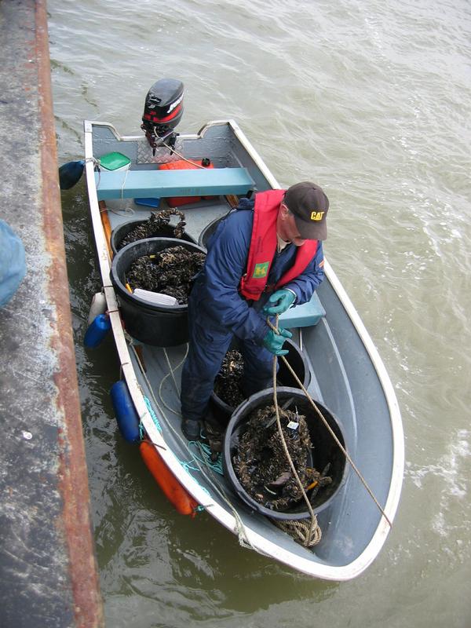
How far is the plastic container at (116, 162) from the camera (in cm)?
546.5
